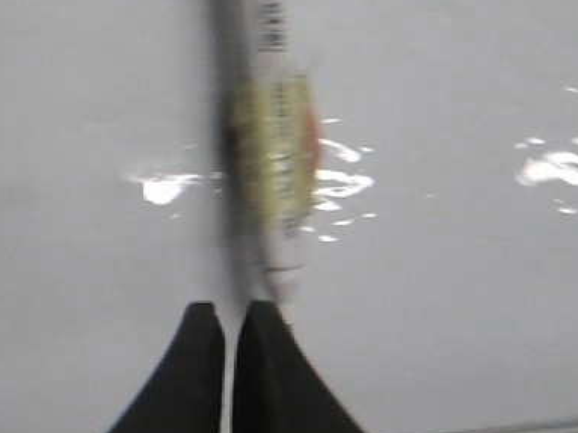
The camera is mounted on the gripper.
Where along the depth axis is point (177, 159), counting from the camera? about 23.5 centimetres
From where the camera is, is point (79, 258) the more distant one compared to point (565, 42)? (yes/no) no
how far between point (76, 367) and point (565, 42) about 19.9 centimetres
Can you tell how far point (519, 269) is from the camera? about 27.5 centimetres
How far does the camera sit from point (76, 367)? about 23.6 centimetres
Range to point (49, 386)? about 23.4 centimetres
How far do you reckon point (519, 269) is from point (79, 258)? about 15.4 centimetres
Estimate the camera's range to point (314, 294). about 25.5 centimetres
